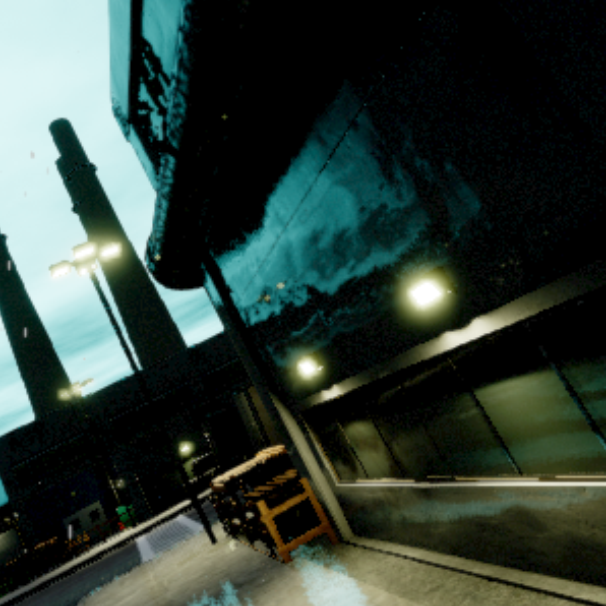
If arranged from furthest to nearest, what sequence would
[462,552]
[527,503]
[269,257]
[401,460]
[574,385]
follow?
1. [269,257]
2. [401,460]
3. [462,552]
4. [527,503]
5. [574,385]

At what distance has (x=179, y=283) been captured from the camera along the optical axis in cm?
1390

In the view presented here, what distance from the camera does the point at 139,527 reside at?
4030 cm

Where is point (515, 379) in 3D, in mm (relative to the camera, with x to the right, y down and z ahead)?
(1958, 677, 6811)

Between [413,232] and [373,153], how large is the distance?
92 centimetres

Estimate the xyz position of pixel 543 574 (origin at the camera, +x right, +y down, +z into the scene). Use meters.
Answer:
(2.44, 2.81, 7.78)

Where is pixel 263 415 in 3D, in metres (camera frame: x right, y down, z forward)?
(-1.78, 4.27, 26.17)

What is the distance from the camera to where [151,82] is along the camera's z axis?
40.0 ft

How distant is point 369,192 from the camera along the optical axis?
23.9 ft

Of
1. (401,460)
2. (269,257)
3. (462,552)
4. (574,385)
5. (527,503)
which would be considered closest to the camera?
(574,385)

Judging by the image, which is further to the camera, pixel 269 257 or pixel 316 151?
pixel 269 257

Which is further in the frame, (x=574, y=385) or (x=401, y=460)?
(x=401, y=460)

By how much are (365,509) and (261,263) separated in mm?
4669

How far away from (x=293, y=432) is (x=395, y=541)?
9.75 feet

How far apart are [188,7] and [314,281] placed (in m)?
4.62

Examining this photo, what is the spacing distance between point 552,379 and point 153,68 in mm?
9025

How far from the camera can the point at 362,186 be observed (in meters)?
7.32

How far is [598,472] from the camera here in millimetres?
6378

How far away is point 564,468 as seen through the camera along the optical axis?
268 inches

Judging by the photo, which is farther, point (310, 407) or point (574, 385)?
point (310, 407)

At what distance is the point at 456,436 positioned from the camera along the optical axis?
8346 millimetres

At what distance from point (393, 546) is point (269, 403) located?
150 inches

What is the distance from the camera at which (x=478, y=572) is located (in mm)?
8697
